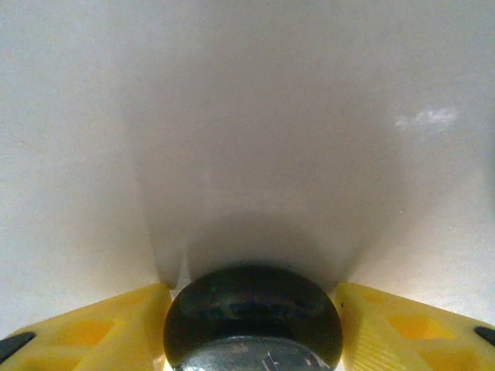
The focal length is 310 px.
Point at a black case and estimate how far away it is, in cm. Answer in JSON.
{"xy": [251, 317], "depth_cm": 7.0}
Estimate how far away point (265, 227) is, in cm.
7.4
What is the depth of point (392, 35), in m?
0.049
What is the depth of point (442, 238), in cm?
7.5
